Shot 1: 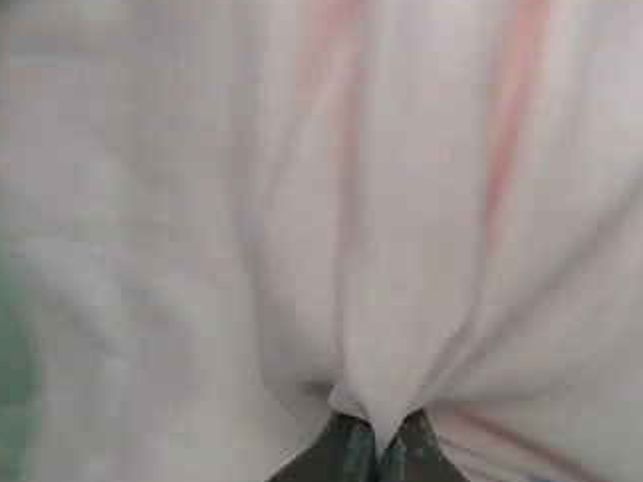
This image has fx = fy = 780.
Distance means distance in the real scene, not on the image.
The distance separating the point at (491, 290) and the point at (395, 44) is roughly 50 millimetres.
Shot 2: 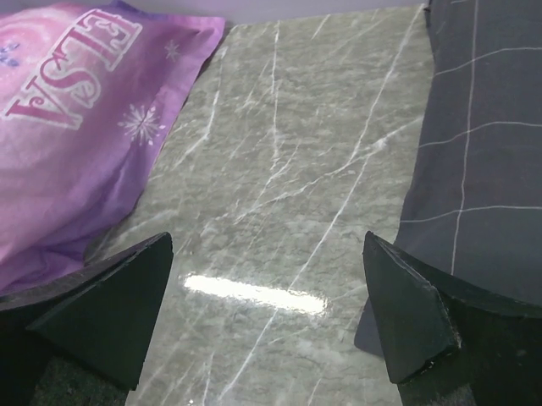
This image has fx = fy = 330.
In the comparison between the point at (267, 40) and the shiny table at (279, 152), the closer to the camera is the shiny table at (279, 152).
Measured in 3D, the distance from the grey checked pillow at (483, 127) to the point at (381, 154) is 119 millimetres.
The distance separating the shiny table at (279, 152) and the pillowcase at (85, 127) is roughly 275 millimetres.
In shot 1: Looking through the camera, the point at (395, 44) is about 146 millimetres away.
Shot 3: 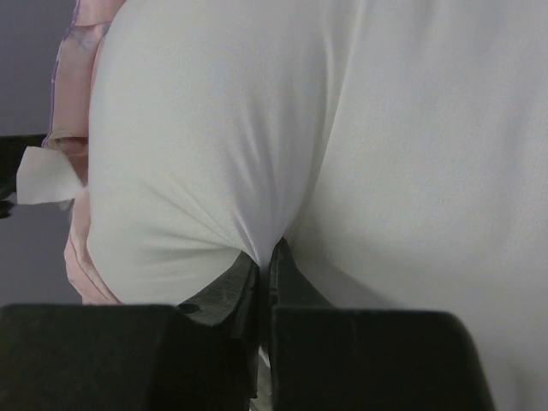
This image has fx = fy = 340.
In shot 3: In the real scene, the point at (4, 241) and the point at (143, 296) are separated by 607 millimetres, point to point.
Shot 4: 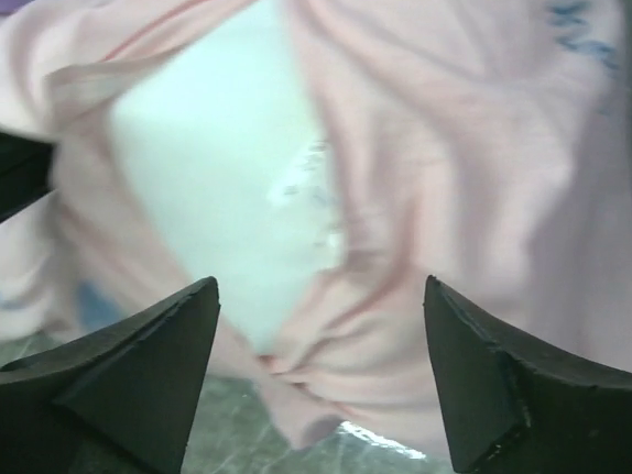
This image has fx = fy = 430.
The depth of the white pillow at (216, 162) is 233 millimetres.
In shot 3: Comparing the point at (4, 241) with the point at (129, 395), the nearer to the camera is the point at (129, 395).
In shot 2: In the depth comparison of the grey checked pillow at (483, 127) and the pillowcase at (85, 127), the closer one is the grey checked pillow.
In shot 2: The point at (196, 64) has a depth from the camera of 591 millimetres.
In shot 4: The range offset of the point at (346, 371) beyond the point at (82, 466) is 144 millimetres.
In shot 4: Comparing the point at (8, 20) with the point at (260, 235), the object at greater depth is the point at (8, 20).
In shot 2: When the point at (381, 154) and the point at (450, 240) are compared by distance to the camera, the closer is the point at (450, 240).
